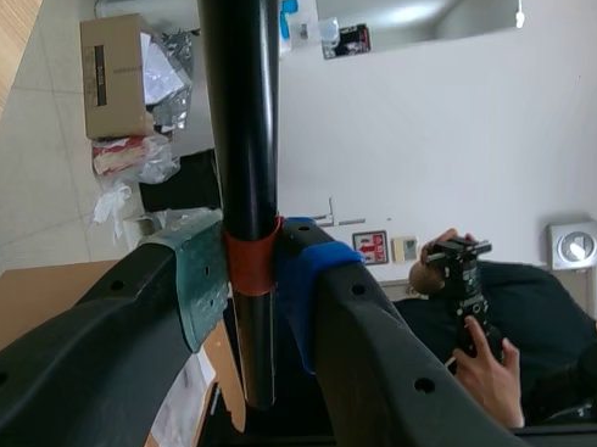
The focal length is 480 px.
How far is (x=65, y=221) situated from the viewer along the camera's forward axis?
1.577m

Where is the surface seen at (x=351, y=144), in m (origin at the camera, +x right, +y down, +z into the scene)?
(0.243, -0.364, 2.195)

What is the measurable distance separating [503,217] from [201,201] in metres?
1.377

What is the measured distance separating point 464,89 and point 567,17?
0.512 meters

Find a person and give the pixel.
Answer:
[508, 331]

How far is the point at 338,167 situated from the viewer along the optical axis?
2.221 m

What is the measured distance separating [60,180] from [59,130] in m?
0.173

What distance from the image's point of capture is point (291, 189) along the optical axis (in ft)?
7.410

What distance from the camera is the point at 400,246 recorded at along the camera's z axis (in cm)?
226.6

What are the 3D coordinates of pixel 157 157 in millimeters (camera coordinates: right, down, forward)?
(-554, -259, 1870)

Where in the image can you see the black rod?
[240, 88]

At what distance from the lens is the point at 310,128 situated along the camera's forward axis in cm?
219.8

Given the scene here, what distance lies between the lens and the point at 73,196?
64.52 inches

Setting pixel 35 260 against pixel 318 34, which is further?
pixel 318 34

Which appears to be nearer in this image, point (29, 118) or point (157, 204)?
point (29, 118)

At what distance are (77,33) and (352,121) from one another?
117.8 centimetres

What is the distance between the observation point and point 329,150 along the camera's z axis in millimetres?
2209

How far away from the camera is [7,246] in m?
1.304

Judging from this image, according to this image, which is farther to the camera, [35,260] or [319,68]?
[319,68]
